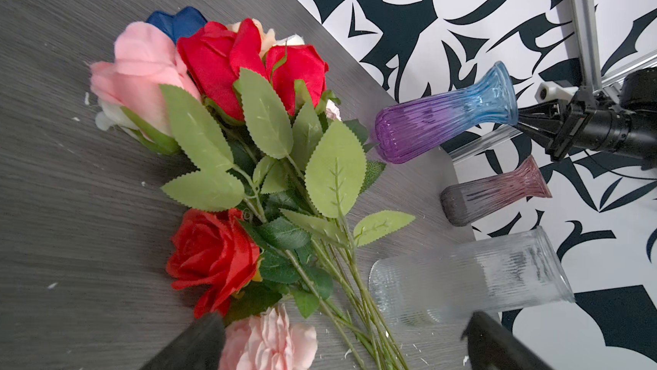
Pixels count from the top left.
**Question:** I want to touch the fluffy pink bloom @ (x=269, y=350). How should I move, in my own frame (m)? Answer in JSON. Count left and down and forward as positive.
**Answer:** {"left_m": 0.045, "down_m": 0.075, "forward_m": 0.040}

**Question:** Side of the red rose @ (x=213, y=257) with respect to the end effector: left or right? Answer in JSON.
**Answer:** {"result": "left"}

**Question:** How far does the TCP still need to travel forward to reach the level of the red rose @ (x=213, y=257) (m)? Answer in JSON.
**Answer:** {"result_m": 0.066}

